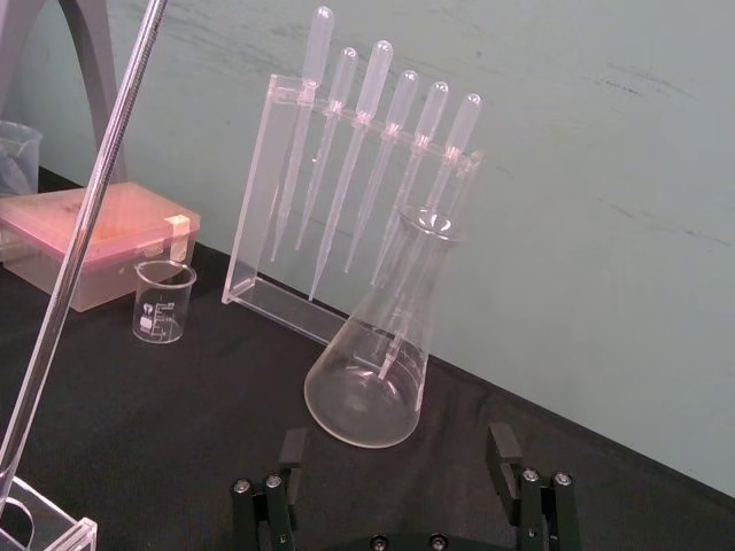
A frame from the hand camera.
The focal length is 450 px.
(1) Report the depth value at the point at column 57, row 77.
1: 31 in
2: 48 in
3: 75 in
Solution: 1
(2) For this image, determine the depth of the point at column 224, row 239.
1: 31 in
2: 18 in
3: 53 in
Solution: 1
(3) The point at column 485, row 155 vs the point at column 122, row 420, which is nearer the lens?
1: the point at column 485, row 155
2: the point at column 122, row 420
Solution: 2
